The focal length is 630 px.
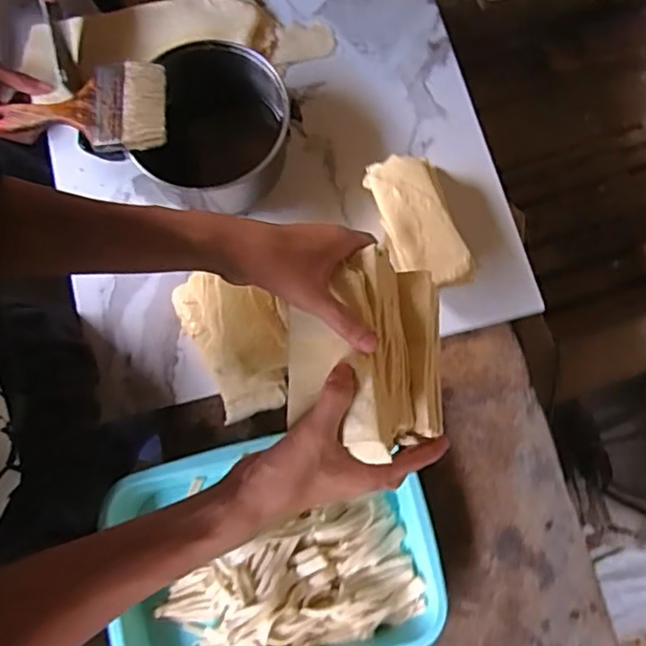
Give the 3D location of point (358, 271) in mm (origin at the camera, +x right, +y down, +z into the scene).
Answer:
(26, -38, 465)

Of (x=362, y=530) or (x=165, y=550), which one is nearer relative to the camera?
(x=165, y=550)

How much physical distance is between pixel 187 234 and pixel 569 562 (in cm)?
50.5

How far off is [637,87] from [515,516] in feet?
2.95

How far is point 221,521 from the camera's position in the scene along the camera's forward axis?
41.5cm

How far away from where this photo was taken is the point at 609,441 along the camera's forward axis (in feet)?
3.73

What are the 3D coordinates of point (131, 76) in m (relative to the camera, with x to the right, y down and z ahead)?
(-0.189, -0.243, 0.617)

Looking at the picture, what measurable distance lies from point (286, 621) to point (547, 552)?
272mm

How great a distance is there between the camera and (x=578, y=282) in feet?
3.62

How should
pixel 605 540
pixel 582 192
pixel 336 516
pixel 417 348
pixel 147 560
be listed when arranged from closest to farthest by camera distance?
1. pixel 147 560
2. pixel 417 348
3. pixel 336 516
4. pixel 582 192
5. pixel 605 540

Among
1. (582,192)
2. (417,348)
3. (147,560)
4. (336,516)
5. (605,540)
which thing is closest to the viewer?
(147,560)

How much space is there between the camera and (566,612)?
24.78 inches

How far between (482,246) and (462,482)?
0.26m

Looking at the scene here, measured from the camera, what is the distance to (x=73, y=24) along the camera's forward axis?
0.75 meters

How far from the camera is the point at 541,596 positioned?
631mm

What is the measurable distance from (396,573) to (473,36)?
3.269 feet

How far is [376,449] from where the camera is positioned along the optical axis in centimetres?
43.3

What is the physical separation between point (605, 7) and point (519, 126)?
0.26m

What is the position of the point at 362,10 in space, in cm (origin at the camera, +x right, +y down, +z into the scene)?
(4.8, -38.4, 77.3)

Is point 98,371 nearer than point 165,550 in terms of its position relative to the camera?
No

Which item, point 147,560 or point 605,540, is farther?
point 605,540

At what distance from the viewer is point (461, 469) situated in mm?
661

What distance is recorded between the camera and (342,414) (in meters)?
0.43
